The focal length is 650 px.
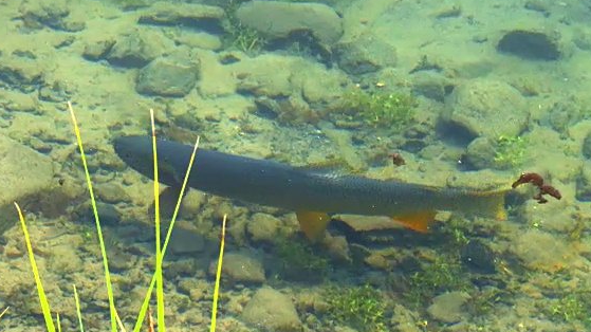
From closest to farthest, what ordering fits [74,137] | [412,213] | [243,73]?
[412,213] → [74,137] → [243,73]

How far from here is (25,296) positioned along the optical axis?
17.4 feet

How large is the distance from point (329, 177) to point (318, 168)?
114mm

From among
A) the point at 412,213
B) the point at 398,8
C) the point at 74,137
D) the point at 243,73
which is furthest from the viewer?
the point at 398,8

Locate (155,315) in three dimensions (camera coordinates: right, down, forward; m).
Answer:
(-1.13, 1.21, 5.32)

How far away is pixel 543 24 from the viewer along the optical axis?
10.3 m

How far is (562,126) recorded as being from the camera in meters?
7.91

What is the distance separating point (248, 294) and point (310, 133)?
8.61 ft

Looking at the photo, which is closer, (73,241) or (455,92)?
(73,241)

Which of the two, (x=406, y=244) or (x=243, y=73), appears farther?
(x=243, y=73)

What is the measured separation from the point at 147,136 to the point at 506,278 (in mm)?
3505

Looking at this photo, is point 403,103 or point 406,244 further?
point 403,103

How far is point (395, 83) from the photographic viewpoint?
8.70 m

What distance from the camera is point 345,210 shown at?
5.54 m

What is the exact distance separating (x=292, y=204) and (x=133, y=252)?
1.55 metres

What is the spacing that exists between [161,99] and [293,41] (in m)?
2.33

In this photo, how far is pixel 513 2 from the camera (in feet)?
36.0

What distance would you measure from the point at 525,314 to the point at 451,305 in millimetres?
635

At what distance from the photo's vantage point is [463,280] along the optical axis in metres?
5.77

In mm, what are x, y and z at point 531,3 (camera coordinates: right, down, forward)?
(3938, -2711, 10810)

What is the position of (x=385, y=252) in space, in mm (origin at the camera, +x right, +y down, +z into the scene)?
(830, 796, 6034)

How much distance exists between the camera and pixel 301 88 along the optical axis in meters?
8.41

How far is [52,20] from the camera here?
960 cm
